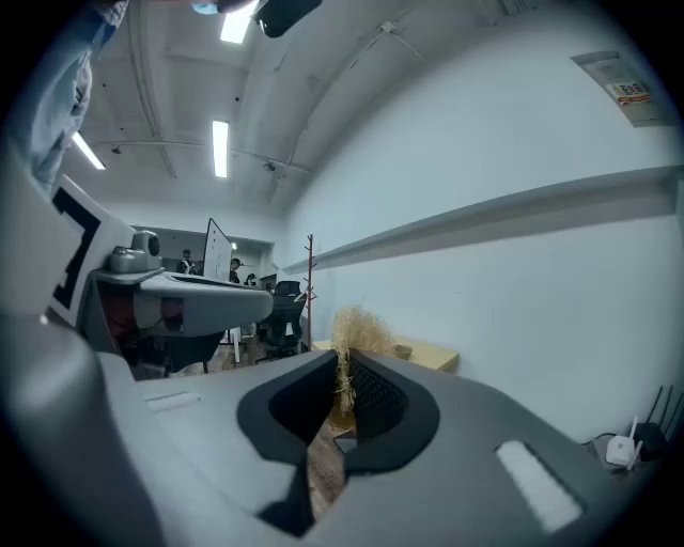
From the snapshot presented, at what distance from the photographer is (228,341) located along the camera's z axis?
7.132 feet

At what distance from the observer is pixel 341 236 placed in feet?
4.948

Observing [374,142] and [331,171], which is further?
[331,171]

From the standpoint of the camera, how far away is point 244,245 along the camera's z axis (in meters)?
4.416

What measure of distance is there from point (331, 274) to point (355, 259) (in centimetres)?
46.5

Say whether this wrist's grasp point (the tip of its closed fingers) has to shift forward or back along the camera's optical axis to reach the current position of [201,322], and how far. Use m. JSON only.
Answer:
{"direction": "back", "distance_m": 0.025}

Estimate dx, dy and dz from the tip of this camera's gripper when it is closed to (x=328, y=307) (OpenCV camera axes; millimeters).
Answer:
(-174, 395, 1809)

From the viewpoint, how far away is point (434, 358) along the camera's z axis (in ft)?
2.190

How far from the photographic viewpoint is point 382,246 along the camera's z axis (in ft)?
4.156

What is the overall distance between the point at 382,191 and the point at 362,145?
2.196 ft

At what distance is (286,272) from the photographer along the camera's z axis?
3352mm

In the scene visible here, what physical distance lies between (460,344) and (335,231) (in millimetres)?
1398

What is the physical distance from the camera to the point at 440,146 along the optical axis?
69.9cm

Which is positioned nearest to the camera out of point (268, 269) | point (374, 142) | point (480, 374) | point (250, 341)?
point (480, 374)

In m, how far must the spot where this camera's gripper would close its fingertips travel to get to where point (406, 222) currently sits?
0.954

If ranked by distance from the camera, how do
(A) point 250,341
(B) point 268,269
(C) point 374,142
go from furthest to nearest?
(B) point 268,269 → (A) point 250,341 → (C) point 374,142

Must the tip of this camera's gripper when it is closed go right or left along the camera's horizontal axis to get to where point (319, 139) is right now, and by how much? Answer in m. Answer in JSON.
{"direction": "left", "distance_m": 0.331}

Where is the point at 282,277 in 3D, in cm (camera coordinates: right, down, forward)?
(-138.8, 16.0, 353.6)

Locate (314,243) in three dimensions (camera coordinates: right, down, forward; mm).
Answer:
(-367, -346, 2012)

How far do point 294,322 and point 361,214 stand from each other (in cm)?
143.2

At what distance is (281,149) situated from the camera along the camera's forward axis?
6.920 feet

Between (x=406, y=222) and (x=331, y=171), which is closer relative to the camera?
(x=406, y=222)

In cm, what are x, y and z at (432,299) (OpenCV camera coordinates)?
(53.7, 17.9, 89.5)

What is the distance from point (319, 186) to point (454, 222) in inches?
72.98

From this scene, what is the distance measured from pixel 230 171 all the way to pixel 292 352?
11.396 feet

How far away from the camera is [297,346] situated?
2159 millimetres

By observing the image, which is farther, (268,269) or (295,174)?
(268,269)
